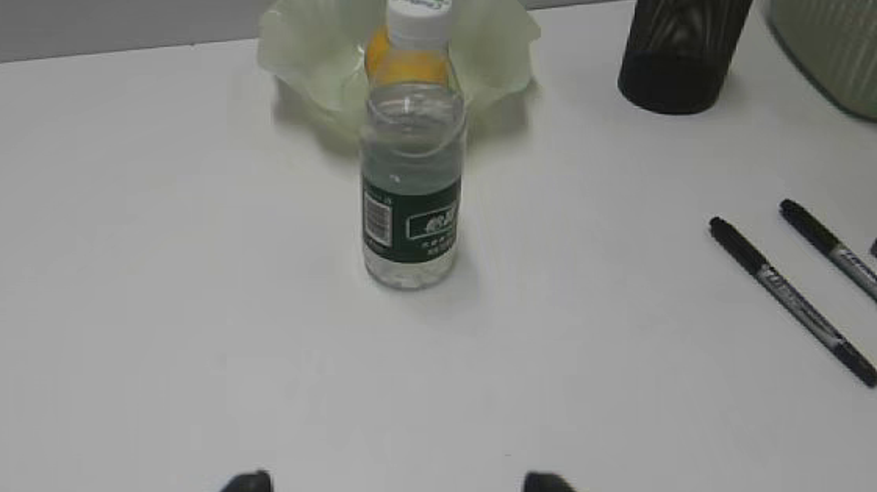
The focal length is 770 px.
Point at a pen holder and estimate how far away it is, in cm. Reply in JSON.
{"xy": [687, 25], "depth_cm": 55.0}
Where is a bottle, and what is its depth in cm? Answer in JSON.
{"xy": [413, 135], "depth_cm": 39.4}
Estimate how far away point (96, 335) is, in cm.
45.2
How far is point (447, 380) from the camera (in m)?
0.428
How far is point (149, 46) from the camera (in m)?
0.666
